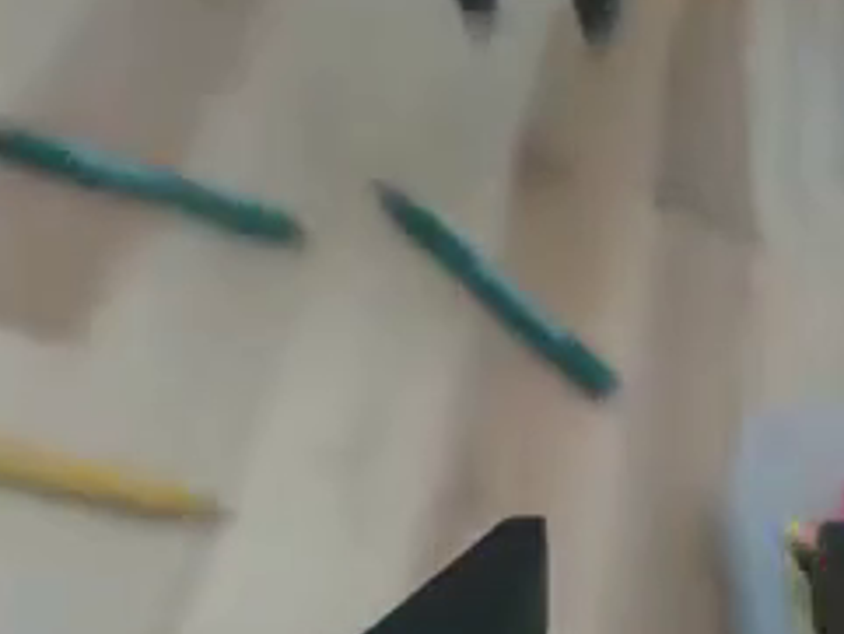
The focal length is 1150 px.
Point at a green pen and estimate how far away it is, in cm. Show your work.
Position in the image: (548, 338)
Edge pixels: (376, 188), (609, 391)
Apparent size = √((609 − 376)² + (391 − 188)²) = 309 px
Actual size ≈ 8.8 cm
Depth = focal length × actual size ÷ apparent size = 1150 × 8.8 ÷ 309 = 32.8 cm
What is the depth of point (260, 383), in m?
0.276
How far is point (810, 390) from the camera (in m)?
0.334
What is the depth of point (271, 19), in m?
0.359
